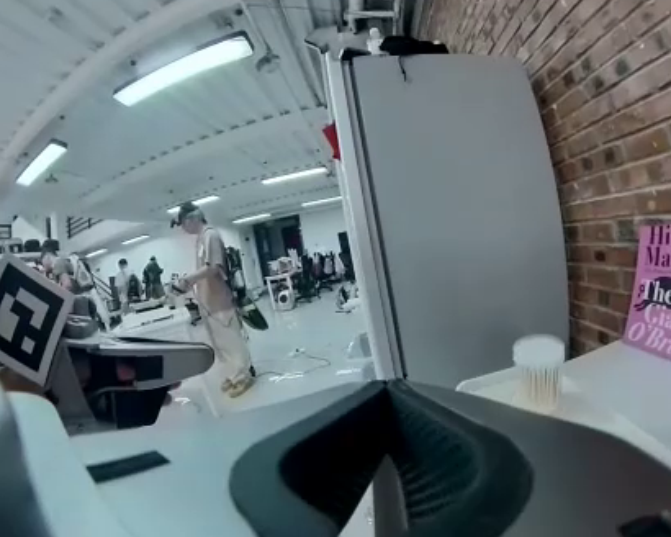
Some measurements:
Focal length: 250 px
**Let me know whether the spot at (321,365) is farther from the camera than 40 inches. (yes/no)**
yes

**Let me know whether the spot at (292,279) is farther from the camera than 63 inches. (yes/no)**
yes

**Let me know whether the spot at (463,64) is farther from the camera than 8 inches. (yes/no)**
yes

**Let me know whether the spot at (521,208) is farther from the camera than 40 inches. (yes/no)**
no

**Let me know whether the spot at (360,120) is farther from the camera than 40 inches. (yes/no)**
no

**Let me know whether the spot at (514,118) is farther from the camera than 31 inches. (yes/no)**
no

